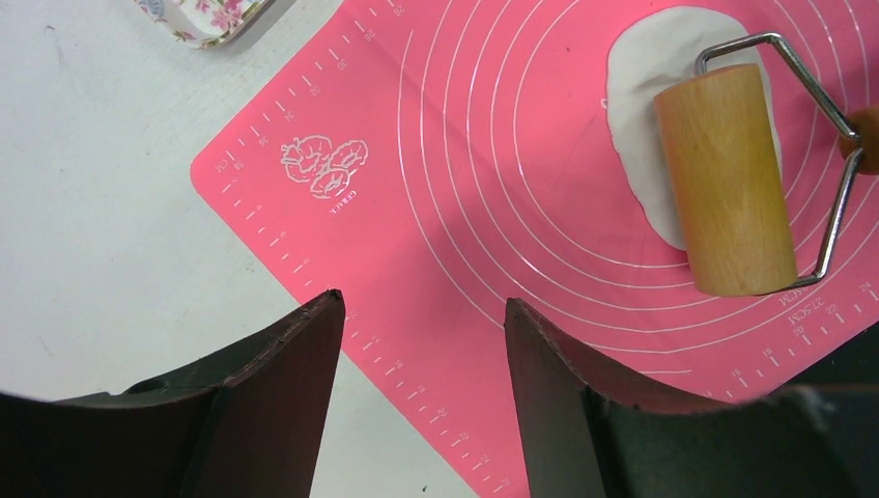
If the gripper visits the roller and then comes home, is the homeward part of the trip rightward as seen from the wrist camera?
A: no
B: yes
A

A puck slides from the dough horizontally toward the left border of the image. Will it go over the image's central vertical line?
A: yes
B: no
A

